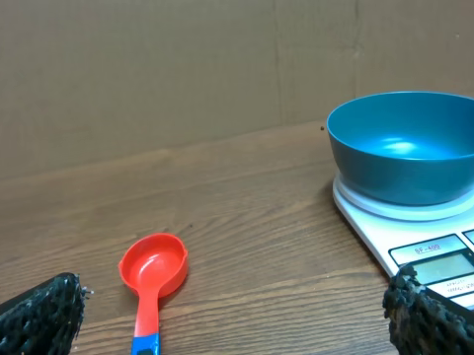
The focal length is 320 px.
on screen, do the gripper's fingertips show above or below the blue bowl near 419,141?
The gripper's fingertips appear below the blue bowl near 419,141 in the picture.

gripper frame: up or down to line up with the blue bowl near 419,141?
You'd move down.

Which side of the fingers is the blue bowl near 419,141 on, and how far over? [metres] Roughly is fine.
0.22 metres to the right, more or less.

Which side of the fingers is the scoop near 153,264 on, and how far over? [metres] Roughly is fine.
0.09 metres to the left, more or less.

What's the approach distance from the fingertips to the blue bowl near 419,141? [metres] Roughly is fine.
Looks like 0.30 metres.

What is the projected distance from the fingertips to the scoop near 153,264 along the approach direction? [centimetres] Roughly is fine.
Looks like 18 centimetres.

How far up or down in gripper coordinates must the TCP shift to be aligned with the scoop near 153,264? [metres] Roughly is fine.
Move 0.15 metres down.

